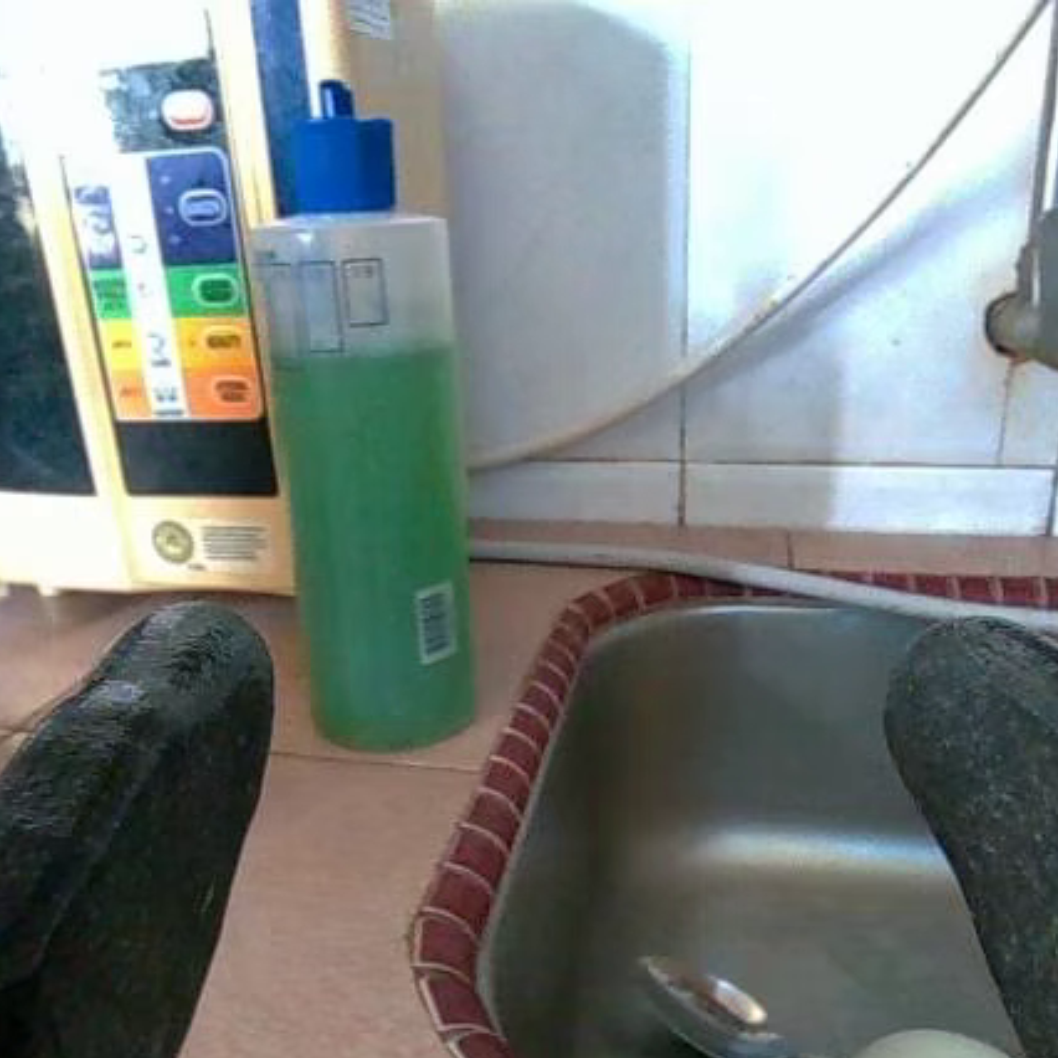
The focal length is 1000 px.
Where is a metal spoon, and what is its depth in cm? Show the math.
Location: (704, 1007)
Edge pixels: (711, 1056), (751, 996)
Size in pixels = √((751 - 711)² + (1056 - 996)²) = 72 px
Real size ≈ 3.0 cm
Distance from the camera = focal length × real size / size in pixels = 1000 × 3.0 / 72 = 41.7 cm
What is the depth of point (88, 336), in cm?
39.1
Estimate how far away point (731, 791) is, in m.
0.49
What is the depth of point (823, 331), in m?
0.50
